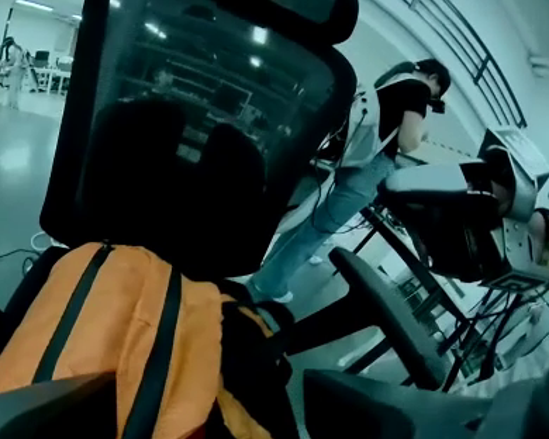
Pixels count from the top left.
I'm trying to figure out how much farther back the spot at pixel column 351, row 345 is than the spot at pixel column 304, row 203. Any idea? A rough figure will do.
From the viewpoint, the spot at pixel column 351, row 345 is farther than the spot at pixel column 304, row 203 by approximately 38 cm.
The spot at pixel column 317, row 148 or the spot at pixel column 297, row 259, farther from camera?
Ranking the spot at pixel column 317, row 148 and the spot at pixel column 297, row 259 by depth, the farther comes out as the spot at pixel column 297, row 259.
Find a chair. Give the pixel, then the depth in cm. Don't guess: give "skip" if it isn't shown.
column 190, row 92, 32 cm
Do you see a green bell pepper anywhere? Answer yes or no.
no
